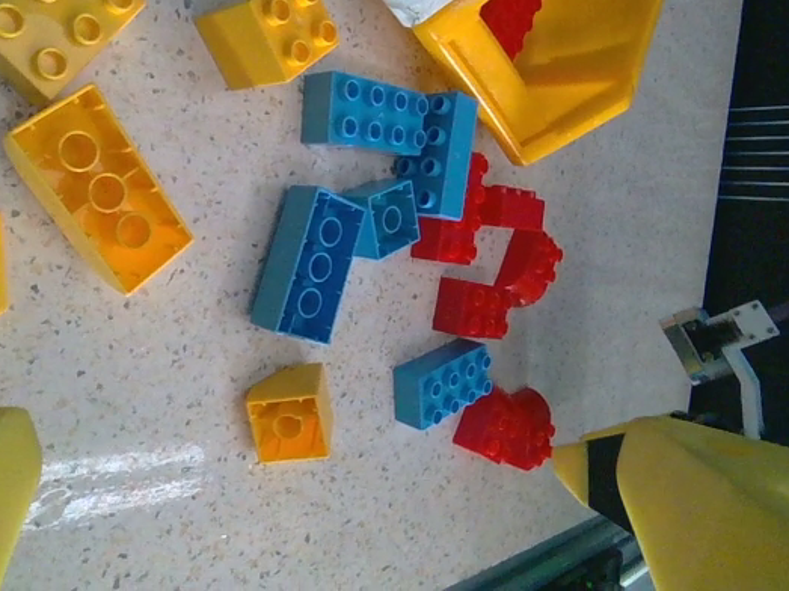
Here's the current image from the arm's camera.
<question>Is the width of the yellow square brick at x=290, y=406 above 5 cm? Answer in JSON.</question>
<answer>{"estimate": false}</answer>
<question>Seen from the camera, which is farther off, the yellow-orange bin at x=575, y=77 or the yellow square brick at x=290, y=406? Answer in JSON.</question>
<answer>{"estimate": "yellow-orange bin"}</answer>
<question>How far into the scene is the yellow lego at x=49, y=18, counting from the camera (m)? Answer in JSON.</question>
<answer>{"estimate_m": 0.175}</answer>
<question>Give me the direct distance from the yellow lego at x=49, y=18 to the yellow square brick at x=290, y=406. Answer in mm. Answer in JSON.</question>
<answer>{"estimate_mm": 175}</answer>
